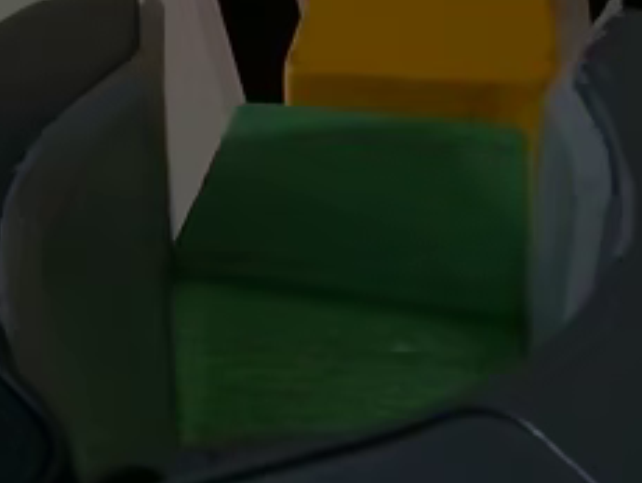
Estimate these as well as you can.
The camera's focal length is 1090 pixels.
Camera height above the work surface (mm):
224
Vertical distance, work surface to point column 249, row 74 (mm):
0
